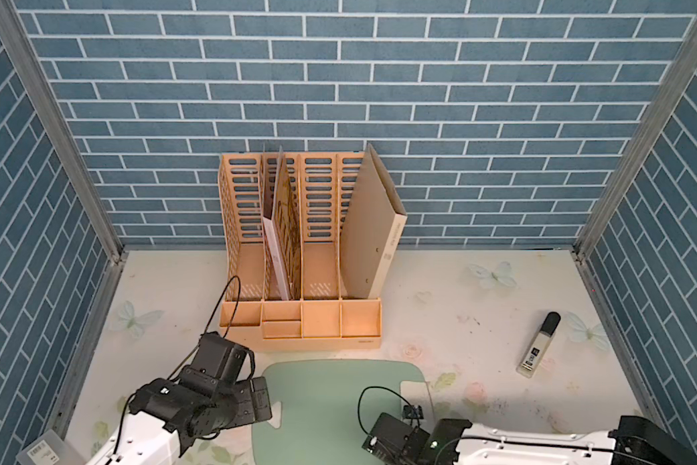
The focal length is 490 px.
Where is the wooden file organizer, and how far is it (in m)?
(283, 249), 0.952 m
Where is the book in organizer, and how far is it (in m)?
(280, 231), 0.911 m
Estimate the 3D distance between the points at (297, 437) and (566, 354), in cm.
59.9
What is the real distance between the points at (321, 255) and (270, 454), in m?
0.505
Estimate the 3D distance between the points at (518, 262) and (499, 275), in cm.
7.4
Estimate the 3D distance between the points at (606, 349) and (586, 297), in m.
0.148
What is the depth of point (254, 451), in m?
0.907
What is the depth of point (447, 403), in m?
0.968
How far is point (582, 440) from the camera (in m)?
0.508
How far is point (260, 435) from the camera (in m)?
0.925
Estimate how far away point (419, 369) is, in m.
1.019
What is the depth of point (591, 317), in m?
1.114
